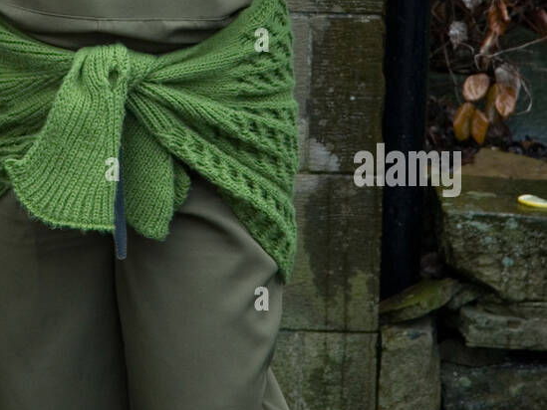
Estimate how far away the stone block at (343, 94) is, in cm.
719.1
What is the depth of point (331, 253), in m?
7.316
